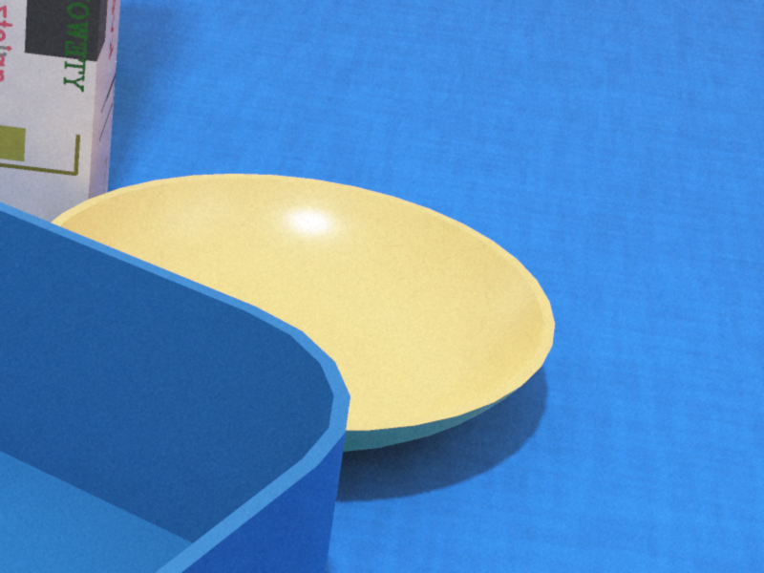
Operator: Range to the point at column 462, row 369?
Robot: Approximately 19.5 inches
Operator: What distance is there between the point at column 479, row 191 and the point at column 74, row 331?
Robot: Approximately 9.3 inches
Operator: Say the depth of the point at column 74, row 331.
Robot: Approximately 16.3 inches
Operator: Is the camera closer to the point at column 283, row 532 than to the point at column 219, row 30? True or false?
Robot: True
